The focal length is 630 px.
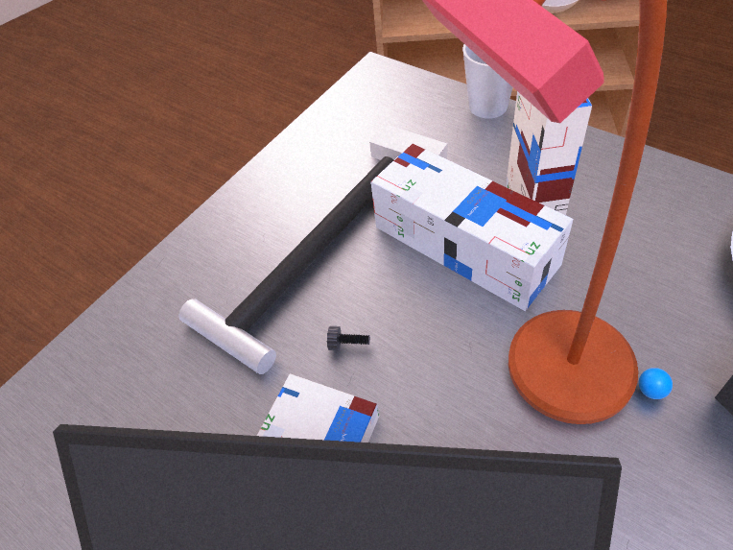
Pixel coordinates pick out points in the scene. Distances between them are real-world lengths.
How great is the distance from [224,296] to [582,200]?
16.31 inches

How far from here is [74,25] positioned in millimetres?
2411

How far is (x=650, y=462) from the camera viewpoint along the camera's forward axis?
0.530 metres

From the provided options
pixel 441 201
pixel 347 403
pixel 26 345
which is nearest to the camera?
pixel 347 403

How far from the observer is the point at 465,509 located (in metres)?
0.369

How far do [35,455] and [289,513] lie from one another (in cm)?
32.7

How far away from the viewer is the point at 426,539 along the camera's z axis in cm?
38.2

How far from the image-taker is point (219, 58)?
219.1 centimetres

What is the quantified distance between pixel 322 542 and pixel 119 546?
140mm

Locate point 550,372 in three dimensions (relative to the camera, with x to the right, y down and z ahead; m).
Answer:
(0.166, 0.089, 0.568)

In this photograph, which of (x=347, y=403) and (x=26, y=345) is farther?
(x=26, y=345)

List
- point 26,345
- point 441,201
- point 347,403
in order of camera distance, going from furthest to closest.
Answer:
point 26,345 > point 441,201 > point 347,403

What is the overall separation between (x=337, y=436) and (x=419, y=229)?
0.234 metres

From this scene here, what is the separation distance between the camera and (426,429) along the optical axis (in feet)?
1.855

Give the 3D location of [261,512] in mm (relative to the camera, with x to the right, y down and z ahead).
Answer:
(-65, 147, 391)

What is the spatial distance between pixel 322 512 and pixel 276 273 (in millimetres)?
316

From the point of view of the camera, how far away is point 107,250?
169.4 centimetres

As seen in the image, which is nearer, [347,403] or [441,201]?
[347,403]

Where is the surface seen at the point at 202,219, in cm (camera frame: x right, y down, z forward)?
(-19.5, -6.6, 74.7)

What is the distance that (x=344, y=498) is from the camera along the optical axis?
0.378 metres

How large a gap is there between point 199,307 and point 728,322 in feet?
1.705

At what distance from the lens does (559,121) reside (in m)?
0.238
